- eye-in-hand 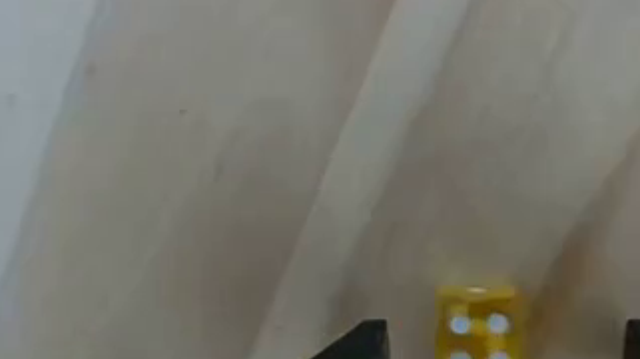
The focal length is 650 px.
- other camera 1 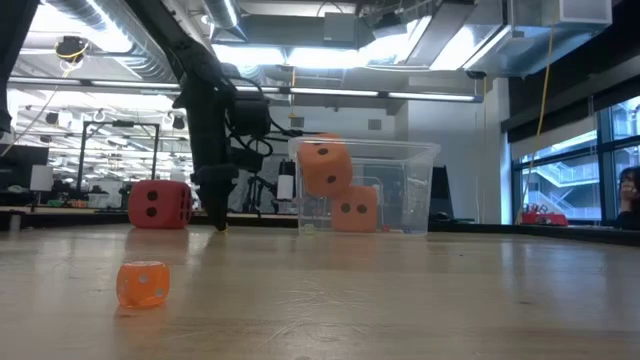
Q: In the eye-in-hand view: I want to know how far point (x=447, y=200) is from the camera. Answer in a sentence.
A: I'd estimate 10.9cm.
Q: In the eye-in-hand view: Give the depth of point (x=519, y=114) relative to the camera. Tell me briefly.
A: Around 10.6cm.
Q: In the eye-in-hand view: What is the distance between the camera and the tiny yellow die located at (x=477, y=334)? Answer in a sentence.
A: It's 10.4cm away.
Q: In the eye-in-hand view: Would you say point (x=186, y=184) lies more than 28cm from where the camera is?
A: No.
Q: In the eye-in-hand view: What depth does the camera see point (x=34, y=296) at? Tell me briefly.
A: Close to 12.5cm.
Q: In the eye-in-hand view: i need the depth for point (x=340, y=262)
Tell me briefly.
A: About 11.3cm from the camera.
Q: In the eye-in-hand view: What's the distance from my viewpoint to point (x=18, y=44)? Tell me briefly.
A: 12.4cm.
